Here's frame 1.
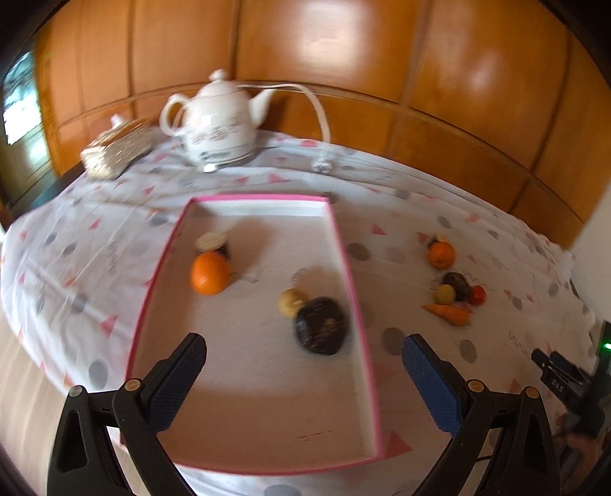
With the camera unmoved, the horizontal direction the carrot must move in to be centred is left.
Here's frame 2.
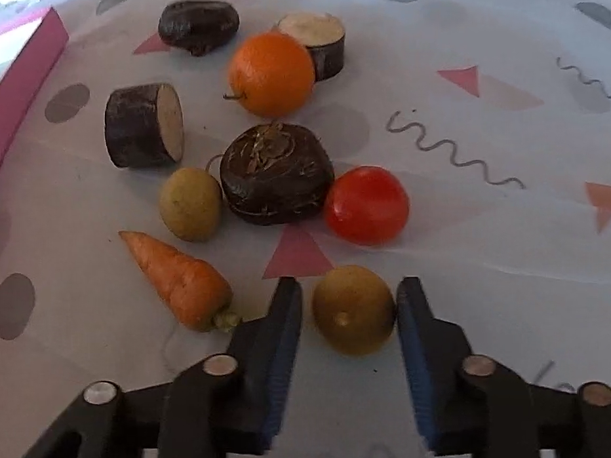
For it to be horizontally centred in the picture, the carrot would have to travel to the right.
